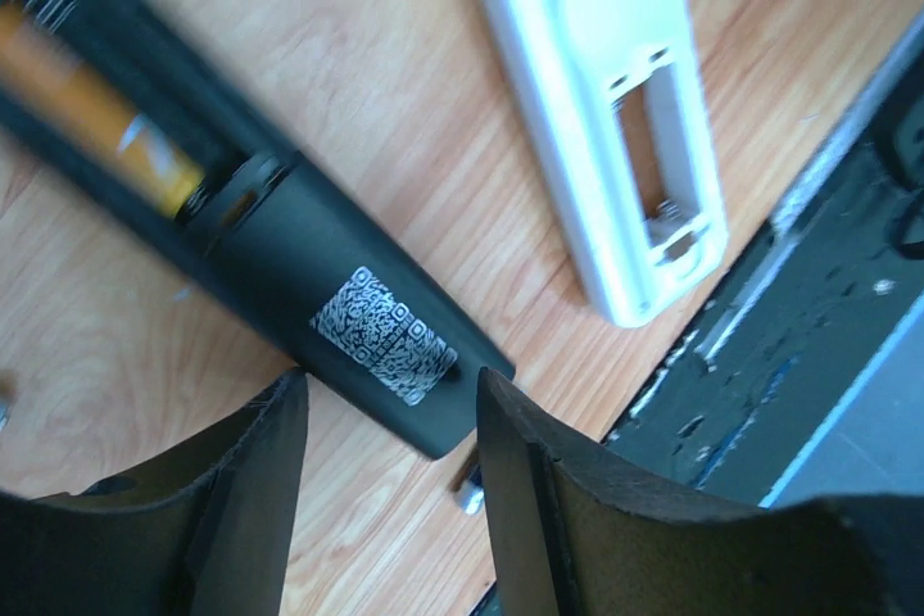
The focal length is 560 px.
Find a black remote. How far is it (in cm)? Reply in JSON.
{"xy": [356, 308], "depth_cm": 13.5}
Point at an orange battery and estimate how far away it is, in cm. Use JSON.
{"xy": [80, 109], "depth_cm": 10.3}
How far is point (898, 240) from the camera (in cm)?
23.1
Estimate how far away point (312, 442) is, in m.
0.162
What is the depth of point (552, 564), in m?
0.078
